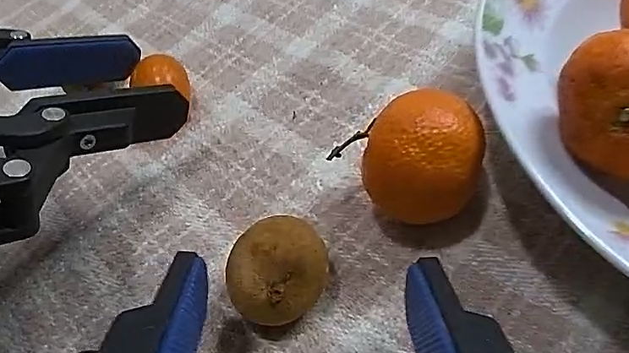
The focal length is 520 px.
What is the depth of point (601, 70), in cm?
10.8
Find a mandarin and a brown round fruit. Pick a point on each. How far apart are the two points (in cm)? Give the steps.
Mandarin: at (626, 102), depth ≈ 10.4 cm
Brown round fruit: at (277, 271), depth ≈ 12.6 cm
Offset across the image ≈ 9.1 cm
Depth offset = 12.6 − 10.4 = 2.2 cm
Distance = √(offset across the image² + depth offset²) = √(9.1² + 2.2²) = 9.4 cm
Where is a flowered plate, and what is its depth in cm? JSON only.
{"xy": [552, 144], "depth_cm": 12.6}
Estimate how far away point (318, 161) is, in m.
0.172
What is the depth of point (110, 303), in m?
0.151
